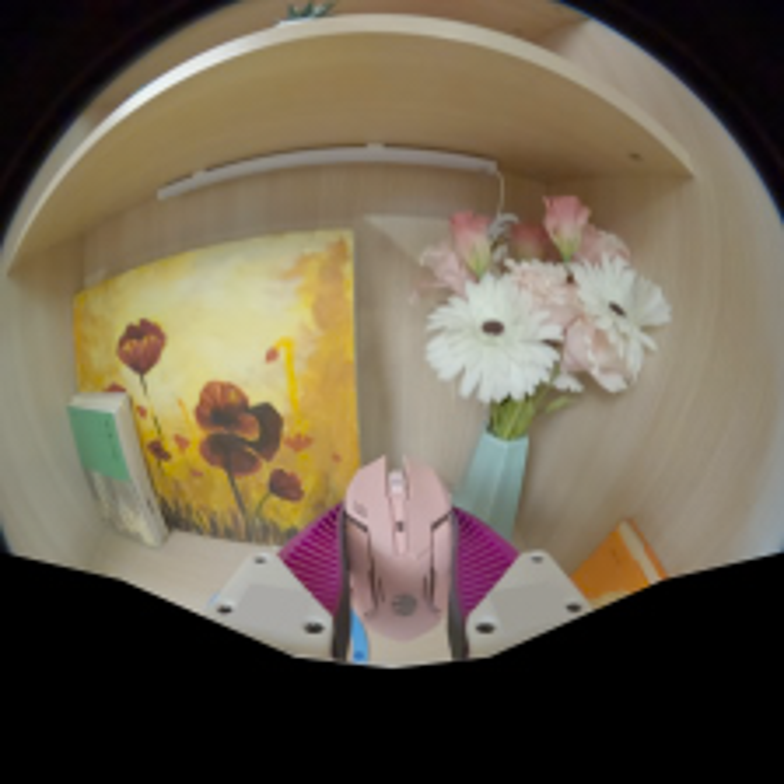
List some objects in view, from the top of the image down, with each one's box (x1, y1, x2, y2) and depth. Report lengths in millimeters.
1. white light bar: [158, 144, 497, 200], 236 mm
2. pink rose: [542, 196, 592, 262], 186 mm
3. pink rose: [452, 210, 490, 280], 226 mm
4. pink rose: [508, 224, 560, 262], 249 mm
5. pink rose: [574, 224, 630, 266], 194 mm
6. yellow poppy painting: [74, 231, 360, 546], 303 mm
7. white daisy flower: [570, 256, 672, 378], 198 mm
8. pink rose: [508, 262, 584, 329], 190 mm
9. white daisy flower: [427, 276, 564, 402], 226 mm
10. pink rose: [560, 318, 630, 392], 198 mm
11. light blue vase: [452, 430, 528, 539], 314 mm
12. blue plastic object: [350, 612, 368, 665], 276 mm

